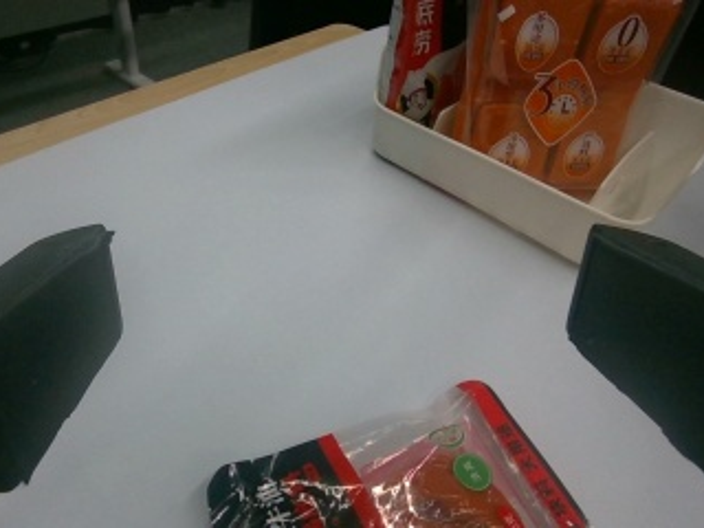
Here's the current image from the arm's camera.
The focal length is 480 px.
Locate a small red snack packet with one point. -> (408, 471)
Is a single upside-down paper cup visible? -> no
